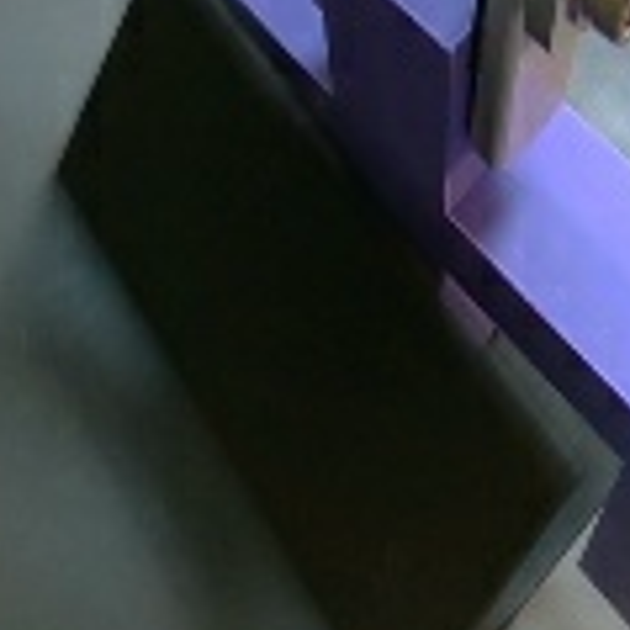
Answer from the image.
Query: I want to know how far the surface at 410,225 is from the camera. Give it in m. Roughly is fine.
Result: Estimated at 0.16 m.
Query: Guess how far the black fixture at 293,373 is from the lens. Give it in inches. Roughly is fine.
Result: It's about 6 in away.
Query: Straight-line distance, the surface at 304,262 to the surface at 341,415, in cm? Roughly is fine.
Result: About 2 cm apart.
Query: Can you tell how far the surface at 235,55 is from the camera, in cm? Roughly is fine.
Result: It's about 17 cm away.
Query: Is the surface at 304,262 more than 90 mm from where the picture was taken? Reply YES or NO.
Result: YES
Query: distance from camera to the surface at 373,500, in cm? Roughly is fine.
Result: It's about 15 cm away.
